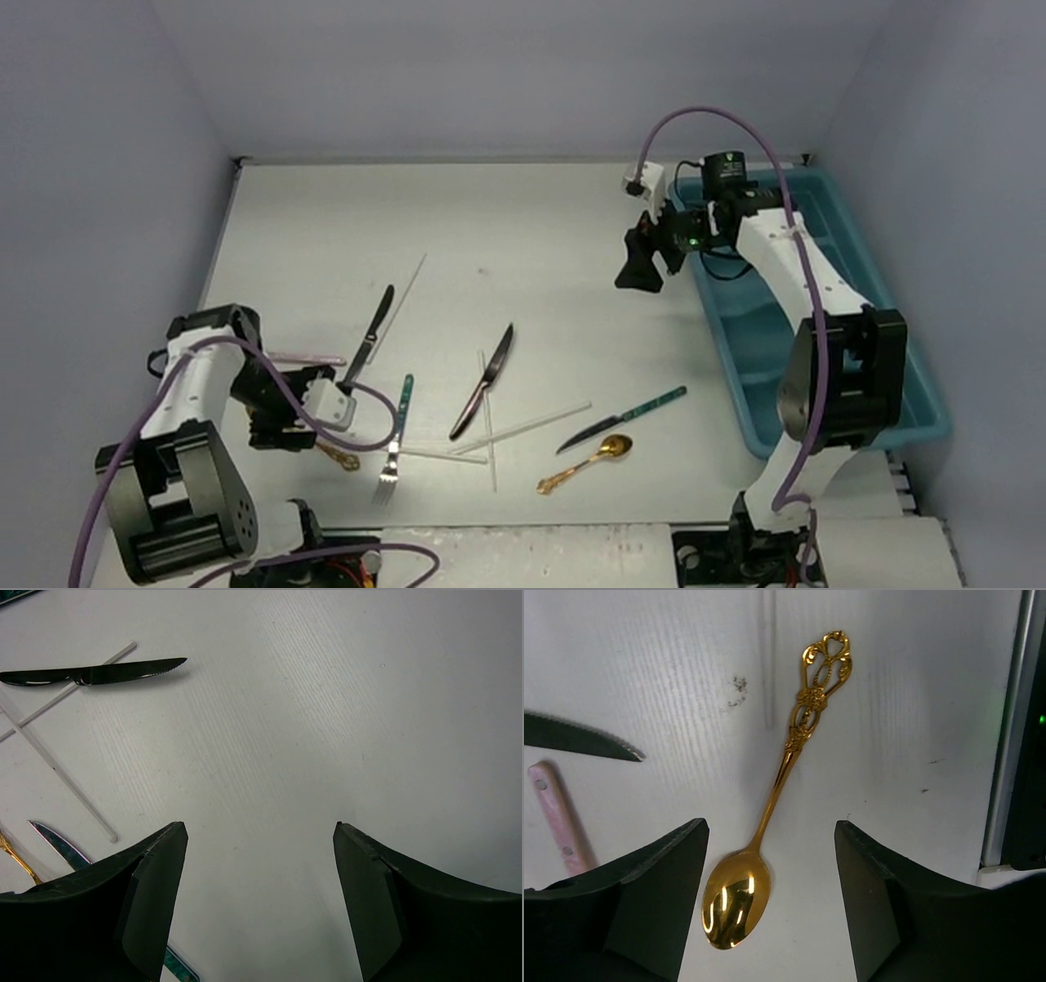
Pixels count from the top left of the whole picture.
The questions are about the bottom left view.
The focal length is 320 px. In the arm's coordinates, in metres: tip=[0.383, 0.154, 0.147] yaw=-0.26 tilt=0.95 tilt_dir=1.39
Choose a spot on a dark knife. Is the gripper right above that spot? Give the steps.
Dark knife: pixel (89, 672)
Where the gripper would land: (278, 821)
Gap right in the image ≈ -0.186 m
Gap up in the image ≈ 0.148 m
Image right, in the arm's axes = (cos(yaw), sin(yaw)) = (cos(-0.26), sin(-0.26)) = (0.966, -0.257)
Image up, in the arm's axes = (-sin(yaw), cos(yaw)) = (0.257, 0.966)
Move = gap right × image right + gap up × image up = -0.186 × (0.966, -0.257) + 0.148 × (0.257, 0.966) = (-0.142, 0.191) m
Target = tip + move = (0.383, 0.154) + (-0.142, 0.191) = (0.241, 0.345) m
Length of the move = √((-0.142)² + 0.191²) = 0.238 m
Lined up (within 0.02 m)? 0.238 ≥ 0.02, so no
